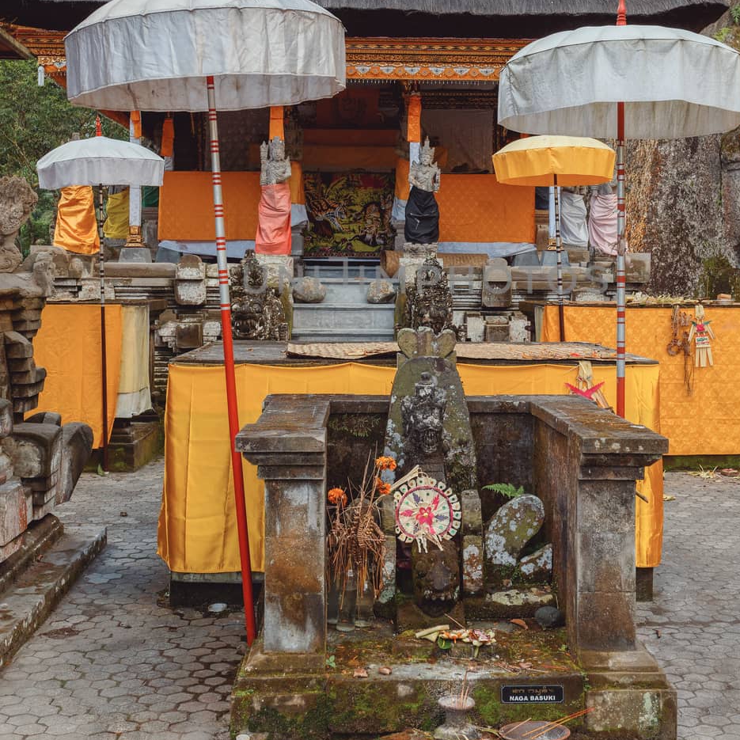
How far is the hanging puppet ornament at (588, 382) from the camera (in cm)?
619.5
